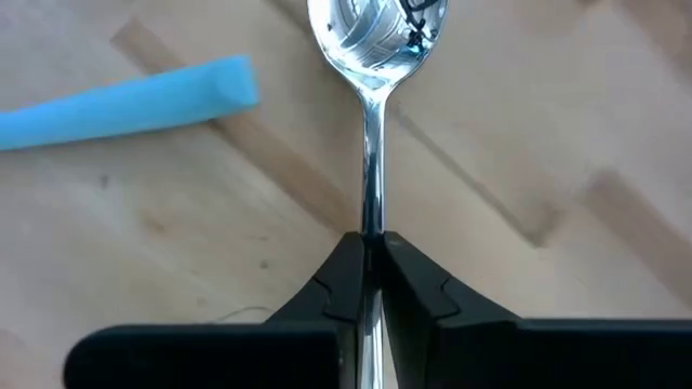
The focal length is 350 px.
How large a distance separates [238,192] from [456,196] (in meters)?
0.074

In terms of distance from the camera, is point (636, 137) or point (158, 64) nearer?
point (158, 64)

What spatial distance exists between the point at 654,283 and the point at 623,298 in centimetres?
1.4

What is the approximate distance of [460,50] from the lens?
0.401 ft

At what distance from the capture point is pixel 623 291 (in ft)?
0.440

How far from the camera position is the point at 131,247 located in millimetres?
111

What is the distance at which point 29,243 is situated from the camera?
10.8cm

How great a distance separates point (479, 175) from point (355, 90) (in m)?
0.054

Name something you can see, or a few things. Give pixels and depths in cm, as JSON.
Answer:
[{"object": "thin shiny metal spoon", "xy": [371, 65], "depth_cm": 10.9}]

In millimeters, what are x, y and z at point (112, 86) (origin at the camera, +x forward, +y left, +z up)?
(104, 69, 32)

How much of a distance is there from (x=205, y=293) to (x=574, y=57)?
15.4 centimetres

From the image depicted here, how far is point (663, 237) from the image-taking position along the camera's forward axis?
5.32 inches

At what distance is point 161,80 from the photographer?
10.0 cm

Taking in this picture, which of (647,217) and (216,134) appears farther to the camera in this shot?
(647,217)

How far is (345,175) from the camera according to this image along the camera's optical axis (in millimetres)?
119

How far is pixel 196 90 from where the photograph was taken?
0.098m

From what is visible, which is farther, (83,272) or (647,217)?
(647,217)

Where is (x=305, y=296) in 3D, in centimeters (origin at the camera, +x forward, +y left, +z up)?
(6.9, 0.8, -2.0)
